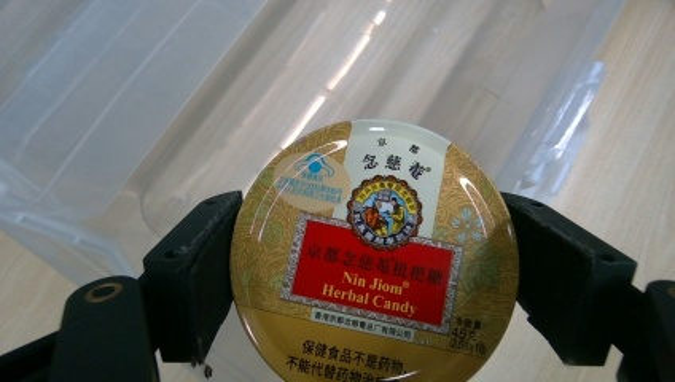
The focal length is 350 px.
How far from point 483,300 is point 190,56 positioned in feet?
0.868

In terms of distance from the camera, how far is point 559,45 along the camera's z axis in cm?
26.0

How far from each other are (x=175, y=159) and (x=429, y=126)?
181mm

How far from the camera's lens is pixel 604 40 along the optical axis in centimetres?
26.0

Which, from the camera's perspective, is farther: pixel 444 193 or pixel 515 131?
pixel 515 131

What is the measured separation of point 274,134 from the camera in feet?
0.808

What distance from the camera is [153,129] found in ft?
0.811

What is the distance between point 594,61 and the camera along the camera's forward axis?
257 mm

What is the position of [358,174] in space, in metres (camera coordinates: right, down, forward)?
(0.005, -0.004, 0.078)

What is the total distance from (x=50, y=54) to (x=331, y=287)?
12.16 inches

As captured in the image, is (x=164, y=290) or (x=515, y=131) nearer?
(x=164, y=290)

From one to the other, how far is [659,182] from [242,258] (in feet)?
0.963

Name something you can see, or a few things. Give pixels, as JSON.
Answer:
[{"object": "clear plastic box", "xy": [159, 96]}]

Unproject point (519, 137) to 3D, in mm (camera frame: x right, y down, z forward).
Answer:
(130, -38, 245)

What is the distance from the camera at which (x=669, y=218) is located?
23.3 cm

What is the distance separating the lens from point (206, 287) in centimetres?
7.2

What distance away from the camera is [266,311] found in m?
0.076
